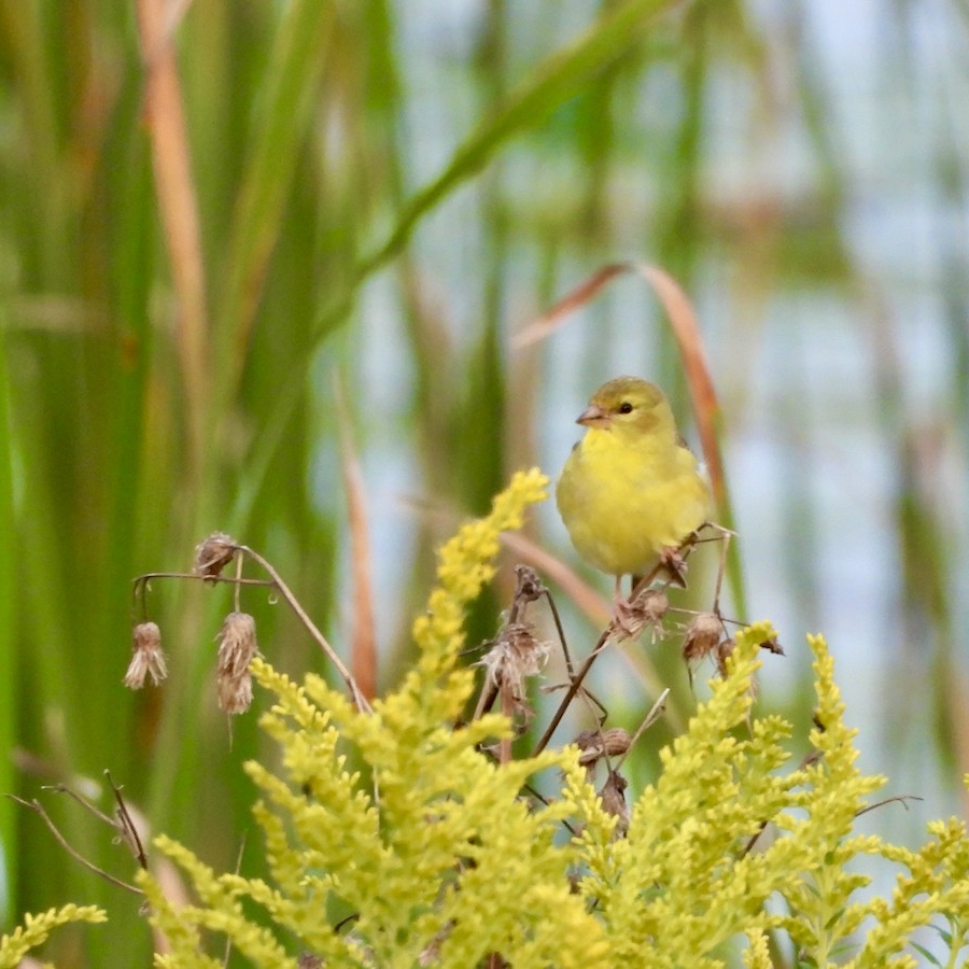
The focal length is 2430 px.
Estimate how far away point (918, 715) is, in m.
1.338
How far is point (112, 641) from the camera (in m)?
1.052
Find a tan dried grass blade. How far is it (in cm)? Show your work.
Pixel: (359, 561)
Edge pixels: (340, 385), (368, 696)
Size in the image = sqrt((368 - 340)**2 + (696 - 385)**2) = 312 px
True size ~ 12.7 cm
Depth = focal length * true size / size in the image = 2430 * 12.7 / 312 = 98.9 cm
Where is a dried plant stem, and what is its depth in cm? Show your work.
Pixel: (601, 645)
Edge pixels: (531, 754), (702, 525)
Size in the image = sqrt((702 - 531)**2 + (754 - 525)**2) = 286 px
True size ~ 8.5 cm
Depth = focal length * true size / size in the image = 2430 * 8.5 / 286 = 72.2 cm
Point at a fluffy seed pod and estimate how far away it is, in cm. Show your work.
Pixel: (236, 661)
Edge pixels: (232, 712), (238, 613)
Size in the image = sqrt((238 - 232)**2 + (712 - 613)**2) = 99 px
True size ~ 3.1 cm
Depth = focal length * true size / size in the image = 2430 * 3.1 / 99 = 76.1 cm
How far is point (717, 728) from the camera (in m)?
0.672
